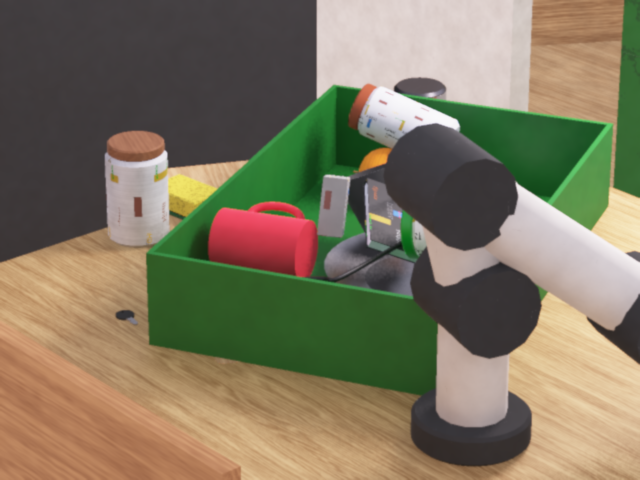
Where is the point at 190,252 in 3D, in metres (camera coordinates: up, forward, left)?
(-0.015, 2.748, 0.157)

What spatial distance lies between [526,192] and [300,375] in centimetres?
41.1

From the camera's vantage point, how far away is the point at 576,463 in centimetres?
243.7

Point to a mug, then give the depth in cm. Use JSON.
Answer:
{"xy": [264, 240], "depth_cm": 271.9}

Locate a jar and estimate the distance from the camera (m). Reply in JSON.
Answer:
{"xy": [137, 189], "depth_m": 2.900}

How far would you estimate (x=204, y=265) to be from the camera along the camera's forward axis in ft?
8.59

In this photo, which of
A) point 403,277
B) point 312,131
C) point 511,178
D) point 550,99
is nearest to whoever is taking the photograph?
point 511,178

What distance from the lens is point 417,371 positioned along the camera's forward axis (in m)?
2.56

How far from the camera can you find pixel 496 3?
4.88 meters

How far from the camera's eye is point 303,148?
3.06m

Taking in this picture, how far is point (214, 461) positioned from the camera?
6.197ft

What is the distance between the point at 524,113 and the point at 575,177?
0.21 m

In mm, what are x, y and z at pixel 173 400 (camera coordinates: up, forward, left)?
(-182, 2565, 166)

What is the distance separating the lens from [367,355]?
258.1cm

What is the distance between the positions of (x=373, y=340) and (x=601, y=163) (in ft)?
1.84

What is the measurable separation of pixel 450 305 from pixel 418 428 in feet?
0.53

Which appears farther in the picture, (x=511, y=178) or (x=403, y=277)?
(x=403, y=277)

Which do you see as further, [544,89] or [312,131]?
[544,89]

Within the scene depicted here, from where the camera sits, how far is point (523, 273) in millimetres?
2365
